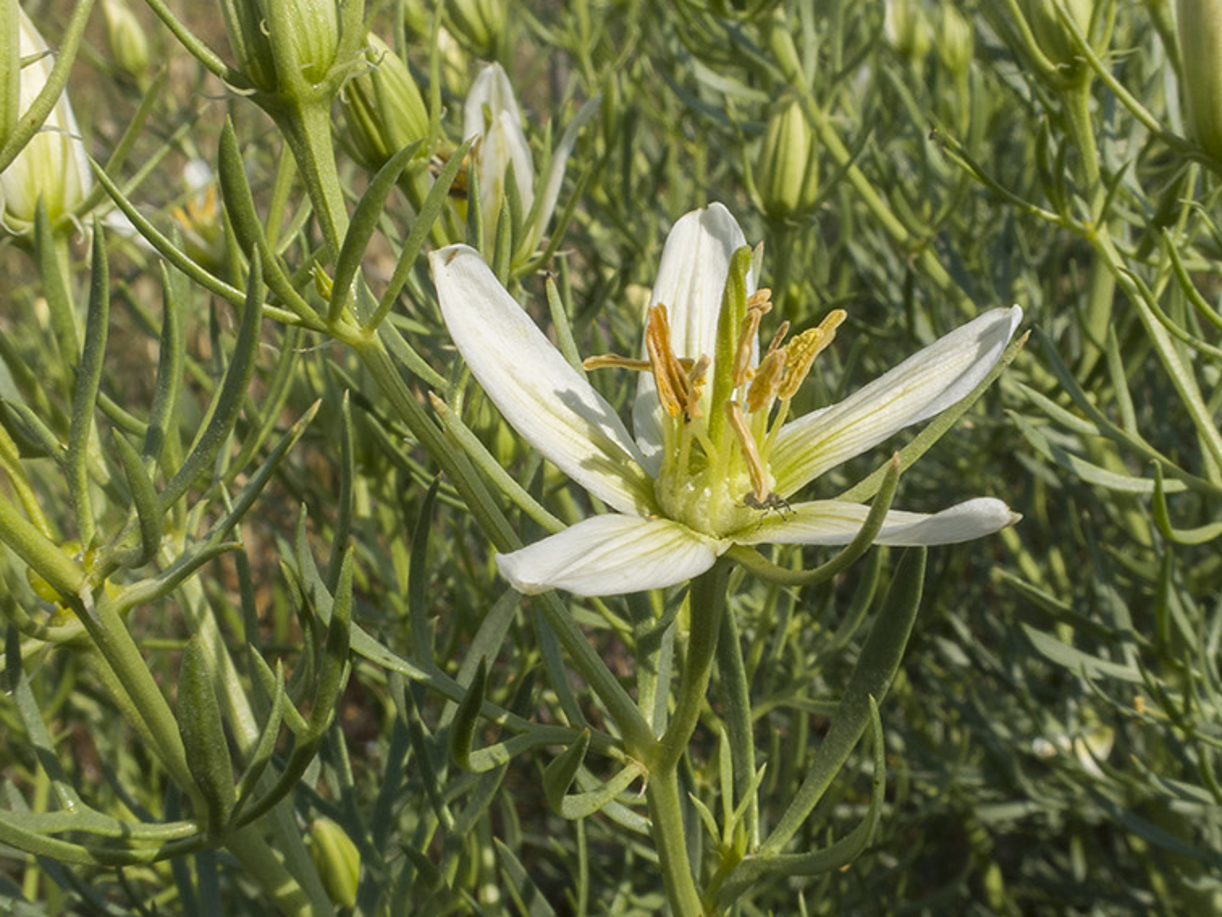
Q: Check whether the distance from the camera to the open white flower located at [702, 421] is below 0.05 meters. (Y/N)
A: N
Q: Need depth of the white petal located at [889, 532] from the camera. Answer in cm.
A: 9.6
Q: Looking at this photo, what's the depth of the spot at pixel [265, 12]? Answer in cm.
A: 10.9
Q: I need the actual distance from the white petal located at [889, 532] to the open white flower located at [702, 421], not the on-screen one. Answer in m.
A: 0.024
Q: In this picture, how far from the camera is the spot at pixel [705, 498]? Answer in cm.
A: 11.4
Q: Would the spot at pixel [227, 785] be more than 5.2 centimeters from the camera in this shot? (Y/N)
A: Y
